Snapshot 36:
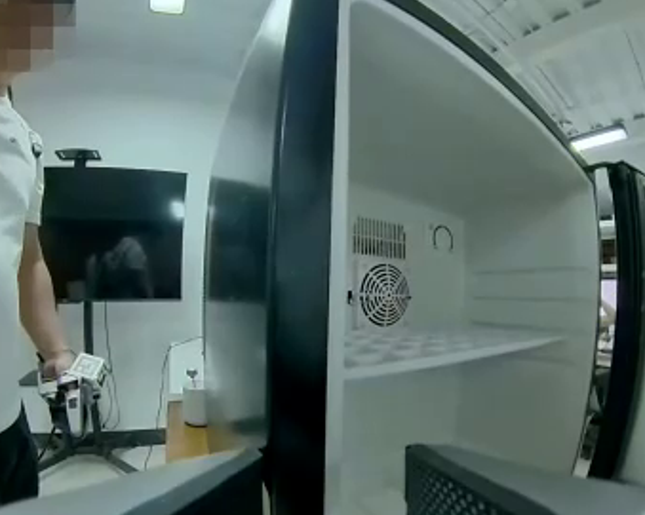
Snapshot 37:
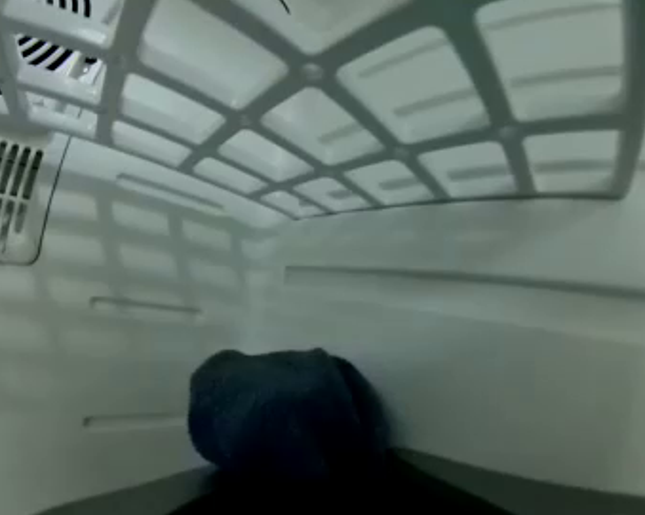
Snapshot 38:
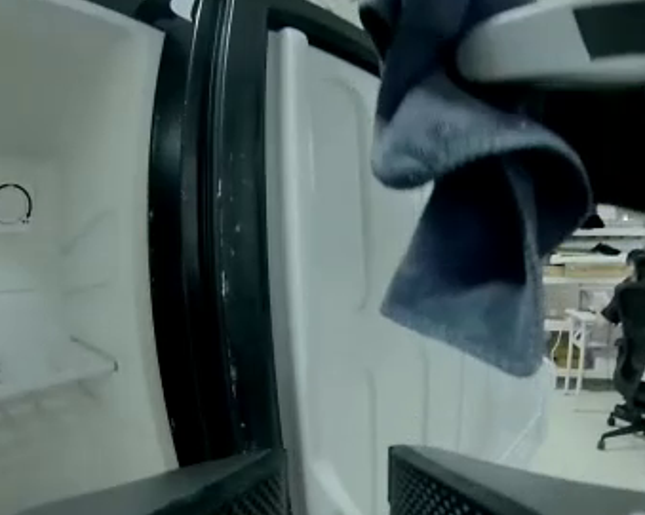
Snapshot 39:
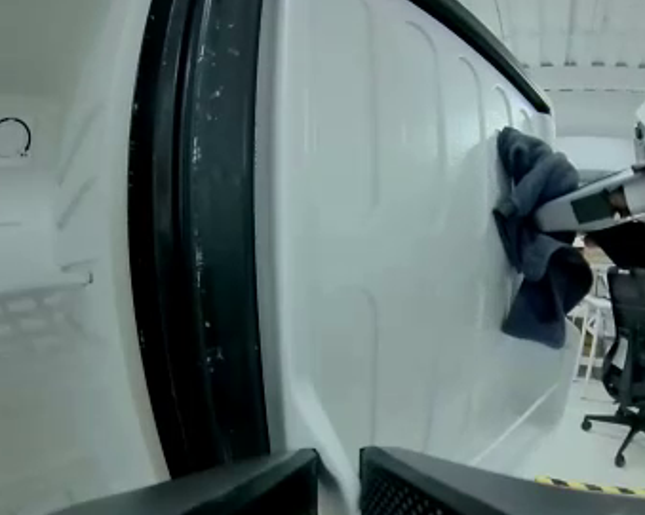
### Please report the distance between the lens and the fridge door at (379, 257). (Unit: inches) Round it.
6 inches

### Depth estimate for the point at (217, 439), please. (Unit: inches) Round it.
4 inches

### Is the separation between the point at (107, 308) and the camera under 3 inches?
no

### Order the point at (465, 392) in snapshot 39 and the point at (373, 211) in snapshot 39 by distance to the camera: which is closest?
the point at (373, 211) in snapshot 39

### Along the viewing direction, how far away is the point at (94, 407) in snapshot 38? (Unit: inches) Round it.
7 inches

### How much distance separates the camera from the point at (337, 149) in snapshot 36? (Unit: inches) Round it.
4 inches

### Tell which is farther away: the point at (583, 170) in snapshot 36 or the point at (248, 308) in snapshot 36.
the point at (583, 170) in snapshot 36

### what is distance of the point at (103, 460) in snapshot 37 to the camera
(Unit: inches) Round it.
4 inches

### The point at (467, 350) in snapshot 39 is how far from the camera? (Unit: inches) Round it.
8 inches

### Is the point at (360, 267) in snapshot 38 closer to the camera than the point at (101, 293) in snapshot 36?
yes

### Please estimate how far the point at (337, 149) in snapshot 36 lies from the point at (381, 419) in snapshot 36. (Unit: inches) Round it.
14 inches

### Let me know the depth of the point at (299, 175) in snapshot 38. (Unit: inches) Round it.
5 inches

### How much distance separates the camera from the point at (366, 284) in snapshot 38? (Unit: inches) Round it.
7 inches

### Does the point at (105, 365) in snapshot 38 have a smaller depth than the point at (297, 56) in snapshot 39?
no

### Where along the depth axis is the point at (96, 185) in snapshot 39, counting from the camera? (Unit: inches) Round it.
5 inches

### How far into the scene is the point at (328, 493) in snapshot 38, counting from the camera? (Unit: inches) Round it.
4 inches

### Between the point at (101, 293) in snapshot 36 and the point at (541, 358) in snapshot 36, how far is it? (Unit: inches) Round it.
68 inches

